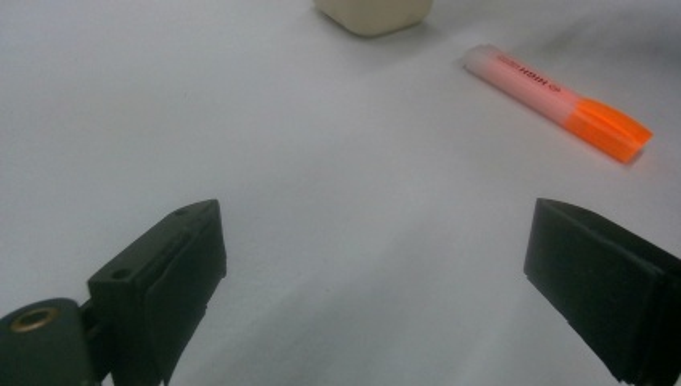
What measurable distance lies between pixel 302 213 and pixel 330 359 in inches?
2.55

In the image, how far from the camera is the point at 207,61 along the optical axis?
0.236 metres

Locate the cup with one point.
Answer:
(373, 12)

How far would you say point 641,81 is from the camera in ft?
0.840

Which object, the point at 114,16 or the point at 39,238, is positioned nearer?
the point at 39,238

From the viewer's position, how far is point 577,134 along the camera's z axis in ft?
0.684

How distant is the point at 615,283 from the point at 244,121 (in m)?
0.182

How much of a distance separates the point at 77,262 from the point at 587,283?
172 mm

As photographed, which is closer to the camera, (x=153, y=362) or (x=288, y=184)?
(x=153, y=362)

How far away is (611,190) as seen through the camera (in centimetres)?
18.4

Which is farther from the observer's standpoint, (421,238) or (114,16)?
(114,16)

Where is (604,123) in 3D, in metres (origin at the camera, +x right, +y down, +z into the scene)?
(0.151, -0.040, 0.197)

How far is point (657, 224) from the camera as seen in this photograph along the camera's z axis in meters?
0.171

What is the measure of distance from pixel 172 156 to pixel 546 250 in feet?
0.557

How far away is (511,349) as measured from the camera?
0.423 ft

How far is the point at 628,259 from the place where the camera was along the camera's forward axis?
0.063 metres

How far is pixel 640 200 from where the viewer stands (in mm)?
181

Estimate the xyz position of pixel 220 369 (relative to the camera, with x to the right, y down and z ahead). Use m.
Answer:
(-0.041, 0.060, 0.119)

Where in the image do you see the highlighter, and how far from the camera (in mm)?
[556,100], 212 mm
